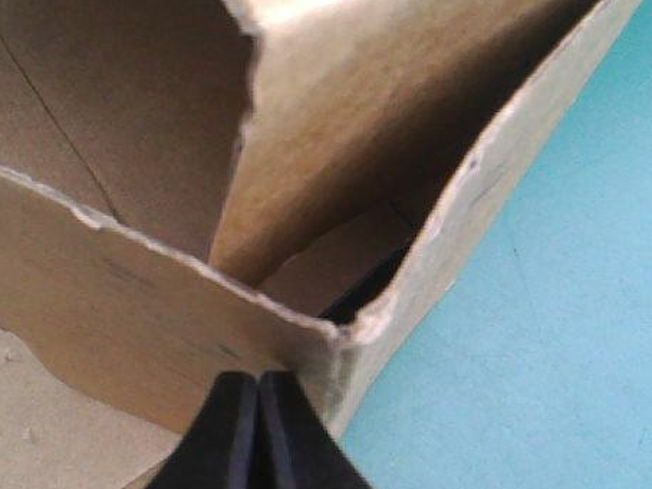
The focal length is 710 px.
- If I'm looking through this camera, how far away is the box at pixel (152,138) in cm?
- 29 centimetres
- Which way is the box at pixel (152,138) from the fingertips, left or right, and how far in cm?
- Left: 4 centimetres
